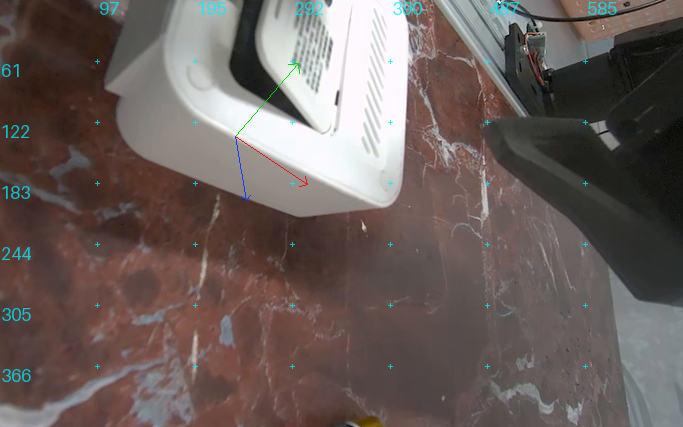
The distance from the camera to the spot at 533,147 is 11.3 cm.
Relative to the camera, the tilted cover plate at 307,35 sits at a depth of 9.1 cm.
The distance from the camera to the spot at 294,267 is 13.8 cm.
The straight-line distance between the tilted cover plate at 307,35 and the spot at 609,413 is 50.8 cm.
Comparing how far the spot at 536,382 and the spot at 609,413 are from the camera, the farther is the spot at 609,413.
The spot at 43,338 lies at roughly 8.0 cm from the camera.
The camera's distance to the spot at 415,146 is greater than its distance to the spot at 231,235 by 9.4 cm.
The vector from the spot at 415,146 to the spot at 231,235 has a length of 13.1 cm.
